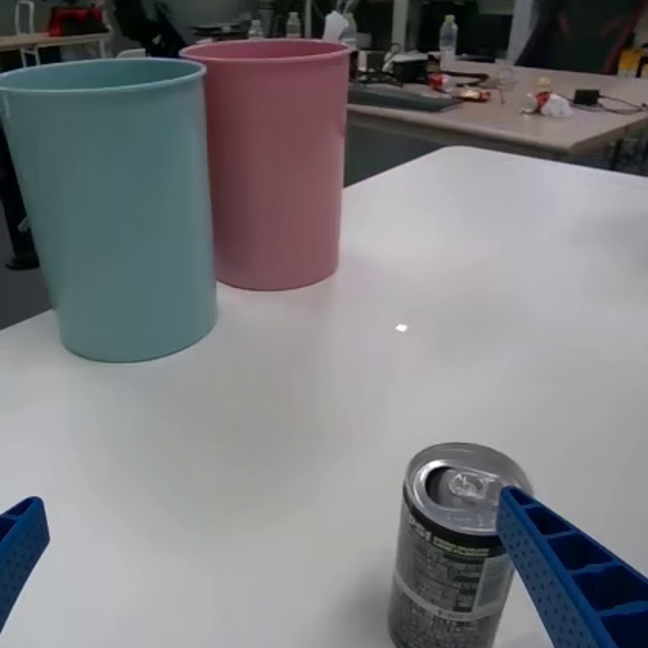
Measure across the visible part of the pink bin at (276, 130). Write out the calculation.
True size ~ 26.5 cm
Endpoints: (265, 40), (265, 288)
Apparent size = 288 - 40 = 248 px
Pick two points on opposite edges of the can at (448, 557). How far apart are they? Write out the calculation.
True size ~ 4.7 cm
Endpoints: (398, 546), (511, 572)
Apparent size = sqrt((511 - 398)**2 + (572 - 546)**2) = 116 px
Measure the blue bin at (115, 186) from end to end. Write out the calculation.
True size ~ 26.6 cm
Endpoints: (96, 60), (111, 360)
Apparent size = sqrt((111 - 96)**2 + (360 - 60)**2) = 300 px
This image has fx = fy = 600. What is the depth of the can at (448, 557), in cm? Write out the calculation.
Distance = focal length * true size / apparent size = 600 * 4.7 / 116 = 24.3 cm
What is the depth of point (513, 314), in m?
0.57
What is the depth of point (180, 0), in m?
7.36
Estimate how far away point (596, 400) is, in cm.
46.1
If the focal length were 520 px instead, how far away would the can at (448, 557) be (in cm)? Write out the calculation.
Distance = focal length * true size / apparent size = 520 * 4.7 / 116 = 21.1 cm
